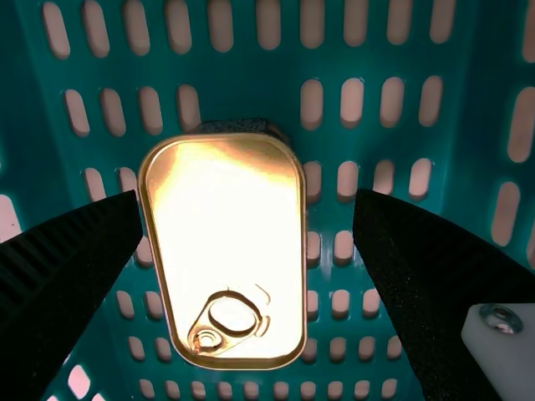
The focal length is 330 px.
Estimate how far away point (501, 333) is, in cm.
6.2
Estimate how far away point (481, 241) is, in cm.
9.0
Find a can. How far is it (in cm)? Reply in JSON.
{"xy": [227, 250], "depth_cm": 11.8}
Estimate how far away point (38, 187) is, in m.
0.150
